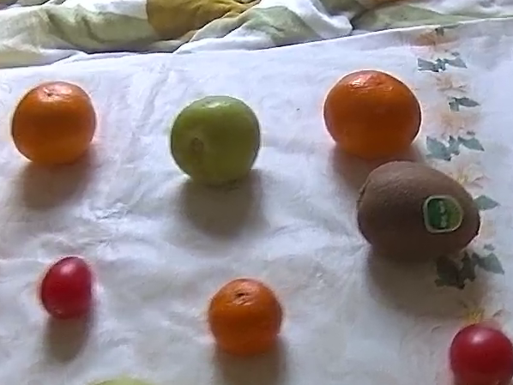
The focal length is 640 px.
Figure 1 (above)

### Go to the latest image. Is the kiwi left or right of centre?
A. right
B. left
A

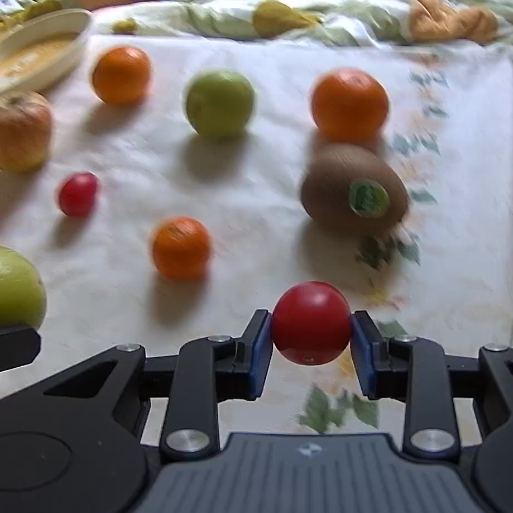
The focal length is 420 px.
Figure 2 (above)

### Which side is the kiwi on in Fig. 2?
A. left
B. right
B

